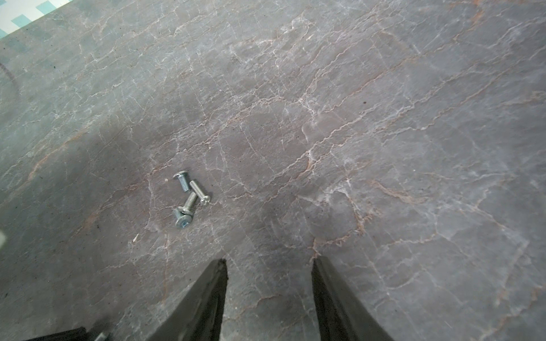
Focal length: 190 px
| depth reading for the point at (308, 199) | 13.1 centimetres |
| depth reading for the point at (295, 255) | 12.2 centimetres |
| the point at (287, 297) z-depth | 11.6 centimetres |
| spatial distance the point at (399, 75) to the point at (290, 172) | 10.8 centimetres |
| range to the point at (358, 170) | 12.9 centimetres |
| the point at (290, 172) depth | 14.0 centimetres |
